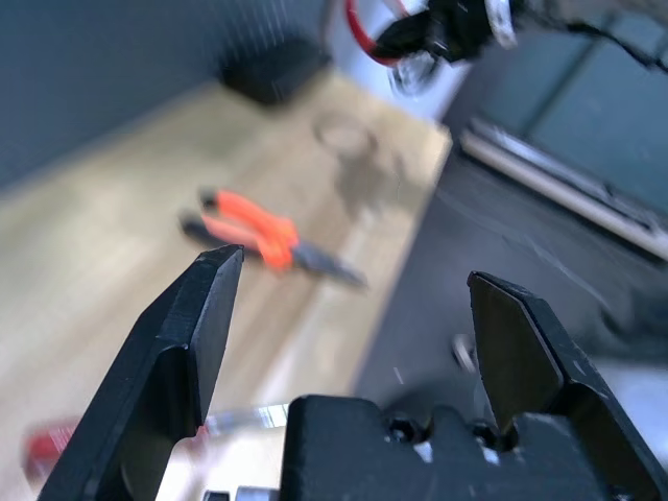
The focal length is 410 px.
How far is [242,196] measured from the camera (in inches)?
15.64

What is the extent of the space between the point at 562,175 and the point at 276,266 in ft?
6.242

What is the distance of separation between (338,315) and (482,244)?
133.8cm

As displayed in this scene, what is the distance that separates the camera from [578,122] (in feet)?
5.932

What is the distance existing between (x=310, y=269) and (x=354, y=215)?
101 millimetres

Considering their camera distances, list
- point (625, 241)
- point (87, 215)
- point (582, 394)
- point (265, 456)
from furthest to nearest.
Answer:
point (625, 241) → point (87, 215) → point (265, 456) → point (582, 394)

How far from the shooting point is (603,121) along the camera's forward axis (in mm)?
1758

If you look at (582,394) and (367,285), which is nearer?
(582,394)

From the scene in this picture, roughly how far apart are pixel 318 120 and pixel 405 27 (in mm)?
217

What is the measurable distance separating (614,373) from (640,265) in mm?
1759

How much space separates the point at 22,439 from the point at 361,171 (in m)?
0.390

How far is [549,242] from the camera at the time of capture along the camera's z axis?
65.42 inches

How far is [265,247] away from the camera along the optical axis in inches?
13.34

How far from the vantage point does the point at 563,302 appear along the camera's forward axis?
142.9 centimetres

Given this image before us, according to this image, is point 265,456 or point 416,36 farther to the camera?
point 416,36

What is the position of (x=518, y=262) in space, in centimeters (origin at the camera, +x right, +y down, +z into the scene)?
(70.4, 2.9, 151.6)

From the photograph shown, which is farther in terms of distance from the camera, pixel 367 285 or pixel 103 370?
pixel 367 285

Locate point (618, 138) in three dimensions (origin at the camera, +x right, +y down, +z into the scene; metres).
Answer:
(1.272, -0.514, 1.767)

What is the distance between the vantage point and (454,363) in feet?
3.586

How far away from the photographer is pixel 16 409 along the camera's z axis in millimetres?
226

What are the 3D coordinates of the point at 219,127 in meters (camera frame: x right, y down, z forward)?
(-0.126, -0.146, 0.467)

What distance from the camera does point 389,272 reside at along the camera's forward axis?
376mm

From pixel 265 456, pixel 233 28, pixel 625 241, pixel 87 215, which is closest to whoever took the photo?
pixel 265 456
